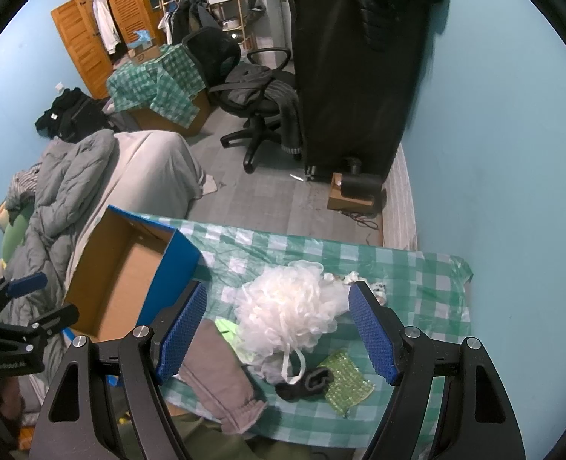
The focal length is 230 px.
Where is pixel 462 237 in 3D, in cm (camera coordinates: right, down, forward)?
(42.0, 2.0, 42.6)

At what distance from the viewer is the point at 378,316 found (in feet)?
0.28

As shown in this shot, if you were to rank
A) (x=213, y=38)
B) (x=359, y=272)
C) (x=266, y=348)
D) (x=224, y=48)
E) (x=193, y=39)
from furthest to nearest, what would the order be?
(x=224, y=48)
(x=213, y=38)
(x=193, y=39)
(x=359, y=272)
(x=266, y=348)

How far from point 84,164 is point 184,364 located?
113.9cm

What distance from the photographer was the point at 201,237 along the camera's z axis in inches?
18.80

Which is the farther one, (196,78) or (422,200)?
(196,78)

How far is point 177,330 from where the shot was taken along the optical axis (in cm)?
8.0

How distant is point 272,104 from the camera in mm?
1064

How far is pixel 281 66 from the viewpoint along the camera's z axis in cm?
123.2

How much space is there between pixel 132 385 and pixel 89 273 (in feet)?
1.68

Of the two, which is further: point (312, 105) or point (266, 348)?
point (312, 105)

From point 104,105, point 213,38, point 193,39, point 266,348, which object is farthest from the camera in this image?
point 104,105

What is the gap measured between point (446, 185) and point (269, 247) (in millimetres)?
507

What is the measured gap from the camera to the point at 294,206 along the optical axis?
133.1 centimetres

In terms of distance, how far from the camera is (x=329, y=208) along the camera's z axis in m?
1.30

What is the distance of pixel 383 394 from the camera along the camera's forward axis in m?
0.30

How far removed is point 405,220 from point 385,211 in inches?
12.62

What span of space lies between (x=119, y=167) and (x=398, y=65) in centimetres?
139.7

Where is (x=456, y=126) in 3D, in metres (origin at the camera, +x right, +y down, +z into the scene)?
(0.452, -0.264, 0.433)

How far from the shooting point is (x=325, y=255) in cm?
43.5

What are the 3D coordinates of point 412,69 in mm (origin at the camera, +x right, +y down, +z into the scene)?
(485, -591, 606)

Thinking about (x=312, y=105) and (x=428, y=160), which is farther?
(x=312, y=105)

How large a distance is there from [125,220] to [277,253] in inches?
14.82
